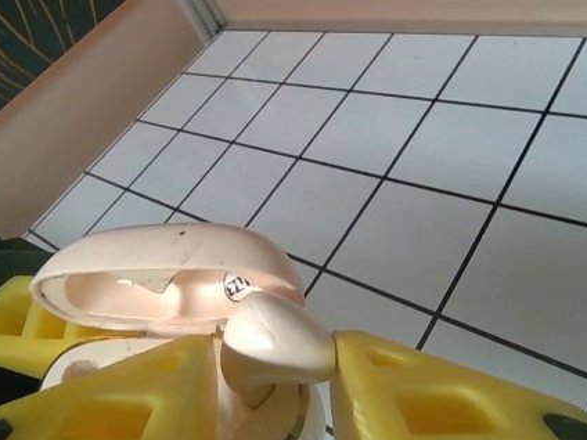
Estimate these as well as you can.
Measured horizontally, which side edge of the photo is a shorter distance from the lid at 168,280: left or right?
left
Cropping steadily from the left border, which object starts losing pixels first: the lid or the pale cream earbud at 276,345?
the lid
